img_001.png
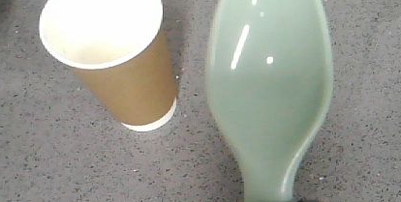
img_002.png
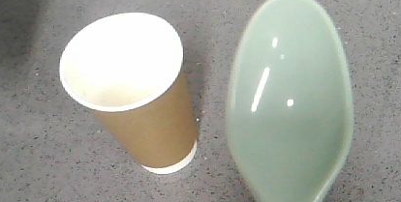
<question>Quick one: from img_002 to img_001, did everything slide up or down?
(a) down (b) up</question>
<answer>b</answer>
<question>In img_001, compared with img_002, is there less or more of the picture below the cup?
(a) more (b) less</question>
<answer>a</answer>
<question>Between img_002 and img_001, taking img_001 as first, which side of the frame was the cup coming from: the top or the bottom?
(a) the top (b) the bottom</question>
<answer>a</answer>
